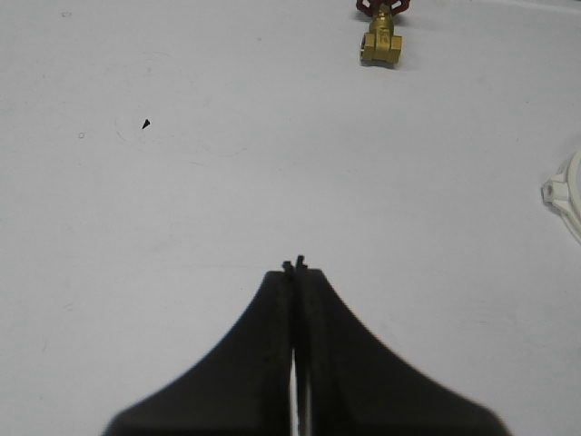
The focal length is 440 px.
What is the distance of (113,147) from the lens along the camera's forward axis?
362 millimetres

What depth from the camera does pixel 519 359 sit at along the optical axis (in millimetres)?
308

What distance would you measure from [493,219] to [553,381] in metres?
0.121

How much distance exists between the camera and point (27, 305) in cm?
30.0

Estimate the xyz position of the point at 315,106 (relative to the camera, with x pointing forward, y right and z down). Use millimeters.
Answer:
(398, 22, -81)

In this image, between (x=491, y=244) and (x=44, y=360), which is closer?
(x=44, y=360)

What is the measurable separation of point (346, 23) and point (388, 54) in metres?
0.066

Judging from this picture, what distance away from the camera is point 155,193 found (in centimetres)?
34.6

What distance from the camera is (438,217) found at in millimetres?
355

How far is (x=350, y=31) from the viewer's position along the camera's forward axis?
17.48 inches

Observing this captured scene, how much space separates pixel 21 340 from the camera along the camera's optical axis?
0.289 metres

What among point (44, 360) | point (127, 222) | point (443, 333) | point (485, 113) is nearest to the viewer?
point (44, 360)

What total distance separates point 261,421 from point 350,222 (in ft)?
0.972

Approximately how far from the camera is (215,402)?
0.062 m

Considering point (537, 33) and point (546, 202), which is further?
point (537, 33)

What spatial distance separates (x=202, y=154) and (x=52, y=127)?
12.4 cm

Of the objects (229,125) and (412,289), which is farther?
(229,125)

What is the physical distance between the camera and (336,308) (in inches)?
3.89

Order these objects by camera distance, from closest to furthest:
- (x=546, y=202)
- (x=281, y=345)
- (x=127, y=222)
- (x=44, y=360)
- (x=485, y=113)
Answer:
(x=281, y=345) < (x=44, y=360) < (x=127, y=222) < (x=546, y=202) < (x=485, y=113)

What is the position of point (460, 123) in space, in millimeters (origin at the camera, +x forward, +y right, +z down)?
(401, 152, -67)

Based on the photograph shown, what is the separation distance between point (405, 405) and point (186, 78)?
381 millimetres

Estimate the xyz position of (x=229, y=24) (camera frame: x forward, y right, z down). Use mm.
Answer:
(436, -60, -169)

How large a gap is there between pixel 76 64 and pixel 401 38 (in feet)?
0.962
